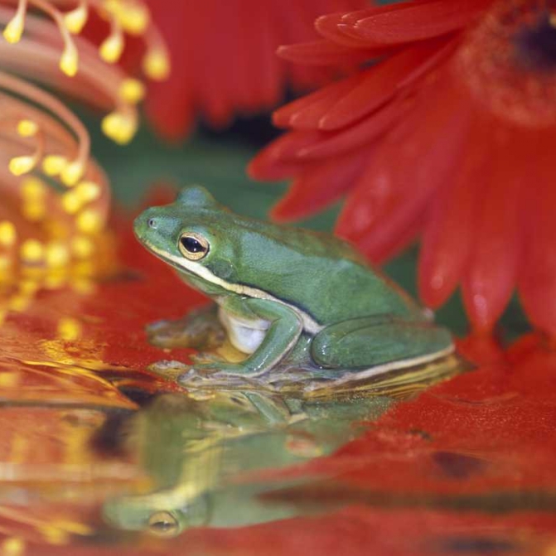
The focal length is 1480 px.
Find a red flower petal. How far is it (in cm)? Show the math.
Position in the image: (495, 235)
Endpoints: (481, 331), (508, 129)
Apparent size = √((508 − 481)² + (331 − 129)²) = 204 px
Physical size ≈ 3.3 cm
Distance = focal length × physical size ÷ apparent size = 1480 × 3.3 ÷ 204 = 23.9 cm
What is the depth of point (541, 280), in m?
0.236
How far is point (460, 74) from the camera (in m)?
0.244
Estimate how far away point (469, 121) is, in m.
0.245
